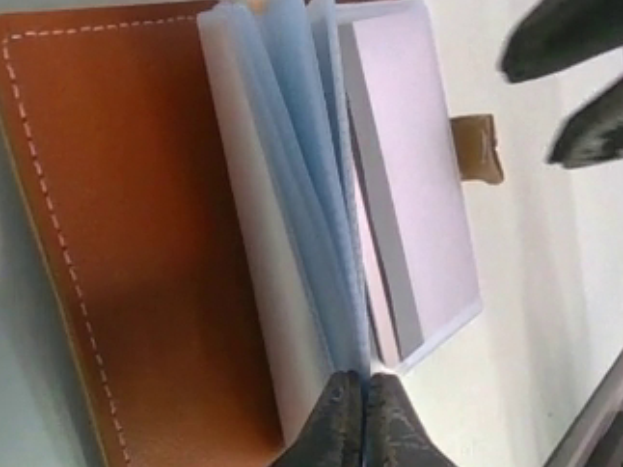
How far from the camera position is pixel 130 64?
0.154 meters

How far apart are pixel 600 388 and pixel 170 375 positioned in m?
0.339

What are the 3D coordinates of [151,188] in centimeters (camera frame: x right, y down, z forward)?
(-2.9, -0.8, 15.5)

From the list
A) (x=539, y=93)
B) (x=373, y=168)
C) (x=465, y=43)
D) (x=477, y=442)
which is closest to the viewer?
(x=373, y=168)

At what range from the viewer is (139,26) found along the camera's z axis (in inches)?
6.18

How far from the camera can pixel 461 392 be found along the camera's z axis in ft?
0.918

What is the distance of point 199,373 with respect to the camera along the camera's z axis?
6.30 inches

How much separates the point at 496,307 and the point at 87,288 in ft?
0.681

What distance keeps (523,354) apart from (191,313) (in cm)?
21.1

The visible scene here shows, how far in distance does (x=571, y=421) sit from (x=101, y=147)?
0.998 ft

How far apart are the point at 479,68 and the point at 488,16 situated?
0.028 meters

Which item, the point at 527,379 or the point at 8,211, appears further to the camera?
the point at 527,379

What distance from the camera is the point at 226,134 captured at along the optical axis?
0.167m

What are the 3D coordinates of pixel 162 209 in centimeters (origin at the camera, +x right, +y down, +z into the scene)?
(-2.7, -0.4, 15.7)

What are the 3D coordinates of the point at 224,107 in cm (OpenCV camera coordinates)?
(-1.6, -2.4, 16.4)

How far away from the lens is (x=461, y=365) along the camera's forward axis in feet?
0.925

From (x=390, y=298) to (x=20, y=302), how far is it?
0.099 meters

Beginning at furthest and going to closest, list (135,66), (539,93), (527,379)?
(539,93), (527,379), (135,66)

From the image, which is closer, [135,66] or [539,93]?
[135,66]

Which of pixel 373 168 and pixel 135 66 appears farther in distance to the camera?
pixel 373 168

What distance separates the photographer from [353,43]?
0.204m

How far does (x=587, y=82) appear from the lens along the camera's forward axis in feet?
1.522

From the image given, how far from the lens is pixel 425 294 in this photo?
223mm
